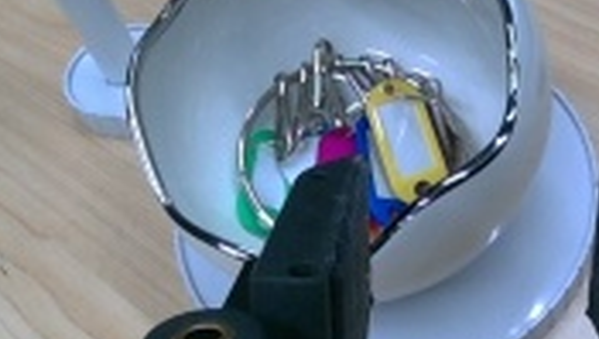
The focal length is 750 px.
Question: Who is nearer to the camera, the point at (207, 323) or the keys at pixel (340, 128)?
Answer: point at (207, 323)

Question: What's the depth to the point at (111, 323), in inches?
Answer: 12.1

Question: I'm trying to tell which is farther from the camera, the point at (217, 104) or the point at (474, 176).
Answer: point at (217, 104)

Question: Between the point at (590, 53) and the point at (210, 11), which is at greater depth?
Answer: point at (590, 53)

Question: Can you tell how far the point at (313, 59) is from the camera, in inches?
Answer: 12.0

Question: Kindly provide the distance between the keys at pixel (340, 128) and the point at (111, 323). In inches, please.
Answer: 4.7

